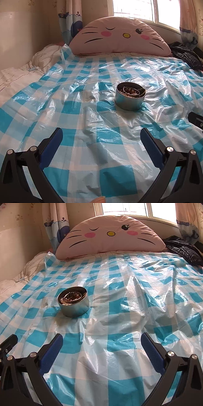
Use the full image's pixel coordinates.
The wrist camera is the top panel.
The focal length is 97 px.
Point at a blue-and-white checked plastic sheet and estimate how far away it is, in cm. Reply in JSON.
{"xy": [76, 112], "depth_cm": 28.2}
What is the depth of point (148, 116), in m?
0.247
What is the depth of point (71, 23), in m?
0.696
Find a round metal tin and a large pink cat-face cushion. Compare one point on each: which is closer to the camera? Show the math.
Round metal tin: pixel (130, 99), depth ≈ 26.4 cm
Large pink cat-face cushion: pixel (117, 37), depth ≈ 75.4 cm
Compare the depths: 26.4 < 75.4
Closer: round metal tin
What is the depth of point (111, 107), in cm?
28.9
